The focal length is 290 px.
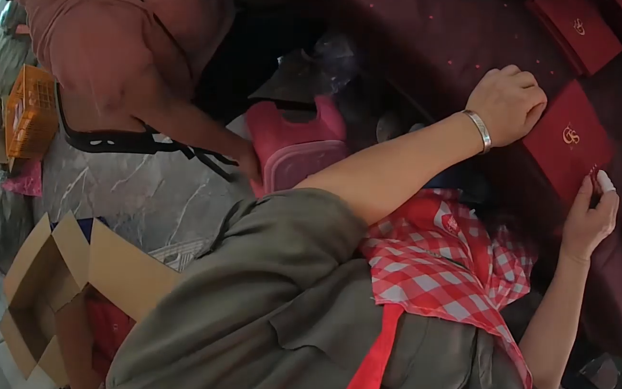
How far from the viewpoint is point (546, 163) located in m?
0.280

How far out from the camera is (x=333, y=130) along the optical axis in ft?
2.301

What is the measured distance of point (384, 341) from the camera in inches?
5.98

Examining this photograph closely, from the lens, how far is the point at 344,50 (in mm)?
585

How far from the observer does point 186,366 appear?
120 millimetres

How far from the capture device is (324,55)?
2.122 feet

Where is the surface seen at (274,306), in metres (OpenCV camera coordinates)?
(-0.023, 0.064, 0.161)

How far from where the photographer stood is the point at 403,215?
1.238ft

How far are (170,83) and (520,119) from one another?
1.978ft

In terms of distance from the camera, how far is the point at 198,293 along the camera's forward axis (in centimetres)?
14.7

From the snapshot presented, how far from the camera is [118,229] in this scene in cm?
145.0

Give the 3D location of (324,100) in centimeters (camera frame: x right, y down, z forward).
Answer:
(2.8, -24.2, 72.7)

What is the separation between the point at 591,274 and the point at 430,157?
34.9 cm

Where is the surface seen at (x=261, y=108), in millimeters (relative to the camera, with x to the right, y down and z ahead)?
(-127, -211, 698)
